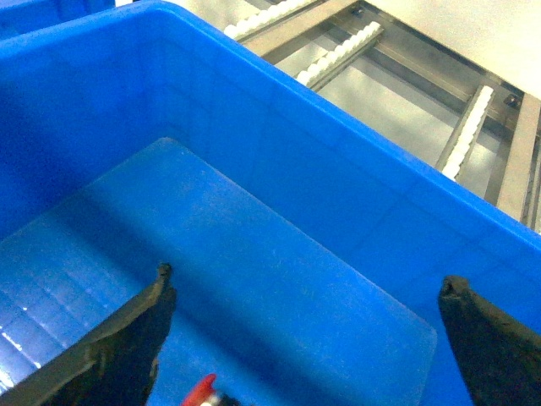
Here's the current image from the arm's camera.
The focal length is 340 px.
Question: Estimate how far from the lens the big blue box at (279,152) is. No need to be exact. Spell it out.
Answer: Thirty-three centimetres.

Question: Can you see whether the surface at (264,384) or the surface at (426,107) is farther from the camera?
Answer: The surface at (426,107).

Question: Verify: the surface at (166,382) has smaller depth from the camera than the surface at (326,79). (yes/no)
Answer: Yes.

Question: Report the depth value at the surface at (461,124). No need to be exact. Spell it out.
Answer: Sixty-eight centimetres.

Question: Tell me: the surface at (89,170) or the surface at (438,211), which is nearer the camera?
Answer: The surface at (438,211).

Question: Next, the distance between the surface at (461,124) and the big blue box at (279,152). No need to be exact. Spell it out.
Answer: Fifty-two centimetres.

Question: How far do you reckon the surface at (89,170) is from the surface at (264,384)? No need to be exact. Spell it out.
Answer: Twenty-seven centimetres.

